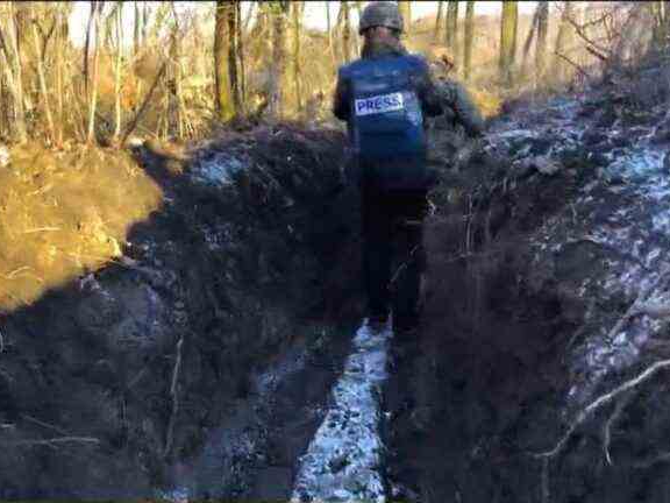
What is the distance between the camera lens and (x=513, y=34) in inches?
720

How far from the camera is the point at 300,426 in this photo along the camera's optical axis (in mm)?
5076

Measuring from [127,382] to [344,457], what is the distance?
1.22 m

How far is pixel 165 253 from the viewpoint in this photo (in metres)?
5.42

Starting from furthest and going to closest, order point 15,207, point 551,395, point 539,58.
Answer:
point 539,58
point 15,207
point 551,395

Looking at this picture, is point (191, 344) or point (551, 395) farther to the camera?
point (191, 344)

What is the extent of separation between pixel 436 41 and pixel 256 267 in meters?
14.8

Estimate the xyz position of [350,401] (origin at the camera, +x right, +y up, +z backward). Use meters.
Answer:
(0.09, -0.89, -5.32)

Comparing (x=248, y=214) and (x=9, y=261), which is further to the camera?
(x=248, y=214)

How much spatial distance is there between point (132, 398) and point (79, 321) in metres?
0.50

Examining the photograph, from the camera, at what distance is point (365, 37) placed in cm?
584

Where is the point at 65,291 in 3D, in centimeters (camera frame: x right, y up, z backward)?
(-143, -21, -470)

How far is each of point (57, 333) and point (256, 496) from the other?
130 cm

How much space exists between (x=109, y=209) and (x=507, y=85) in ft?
36.0

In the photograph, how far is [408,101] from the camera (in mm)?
5549

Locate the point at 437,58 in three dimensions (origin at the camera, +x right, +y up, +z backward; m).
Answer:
(0.94, 1.75, -8.11)

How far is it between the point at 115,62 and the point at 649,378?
4.27 m

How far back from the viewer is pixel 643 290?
388 centimetres

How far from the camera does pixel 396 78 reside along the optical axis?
18.2ft

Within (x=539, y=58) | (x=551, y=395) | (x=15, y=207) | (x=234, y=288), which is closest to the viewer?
(x=551, y=395)

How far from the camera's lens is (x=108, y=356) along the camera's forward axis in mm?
4567

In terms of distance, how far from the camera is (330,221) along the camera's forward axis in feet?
24.7

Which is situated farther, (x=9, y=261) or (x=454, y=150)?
(x=454, y=150)
